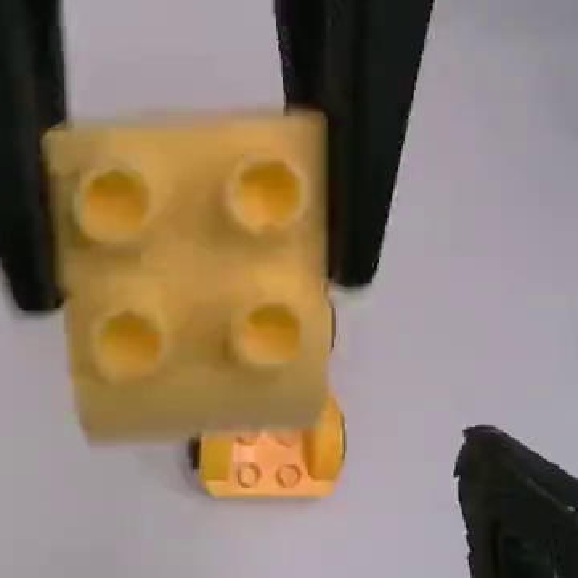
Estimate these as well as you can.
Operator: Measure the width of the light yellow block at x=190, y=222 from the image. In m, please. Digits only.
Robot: 0.030
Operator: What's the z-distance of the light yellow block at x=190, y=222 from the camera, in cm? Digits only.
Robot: 7.0
